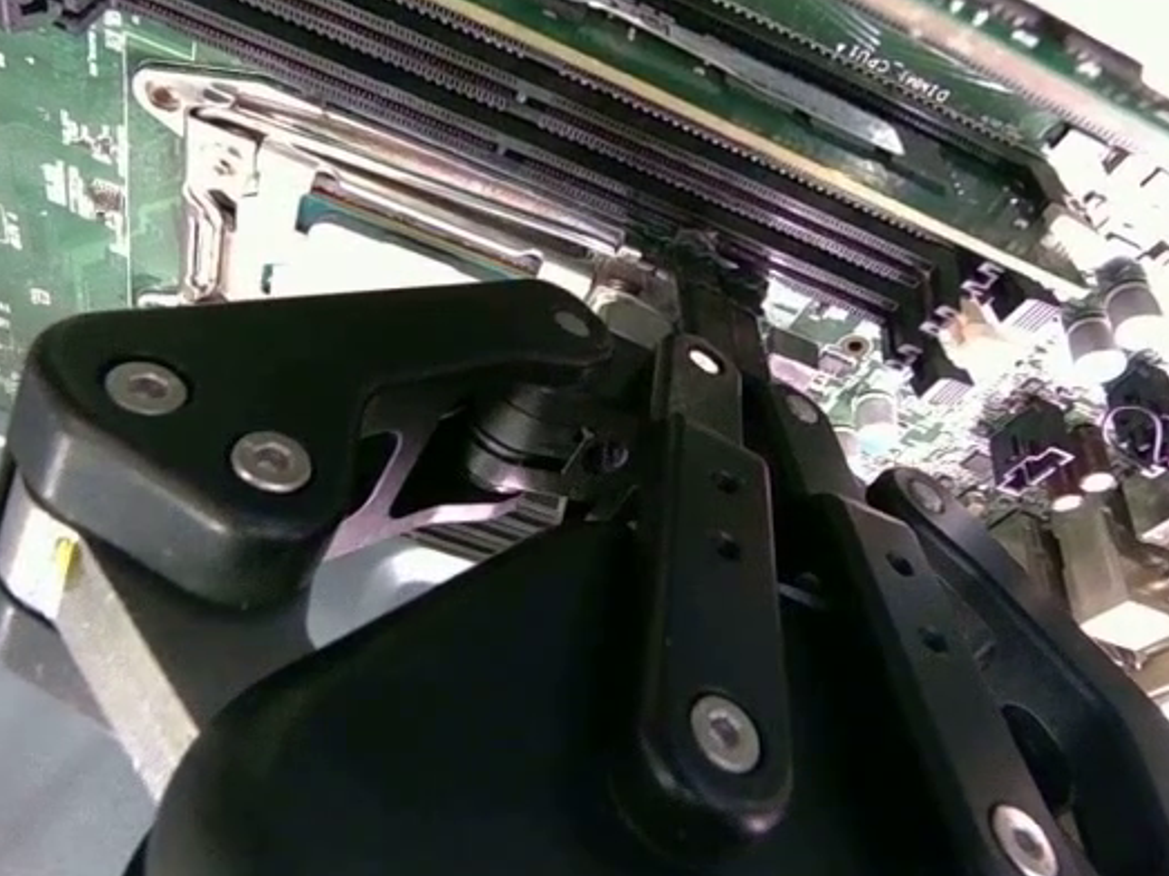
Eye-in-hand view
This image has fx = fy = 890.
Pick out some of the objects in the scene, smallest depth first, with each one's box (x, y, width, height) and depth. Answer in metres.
- cylindrical capacitor: [1104, 277, 65, 76], 0.143 m
- cylindrical capacitor: [1066, 311, 61, 73], 0.148 m
- cylindrical capacitor: [1068, 422, 50, 72], 0.168 m
- cylindrical capacitor: [852, 389, 49, 67], 0.170 m
- cylindrical capacitor: [1046, 460, 38, 54], 0.171 m

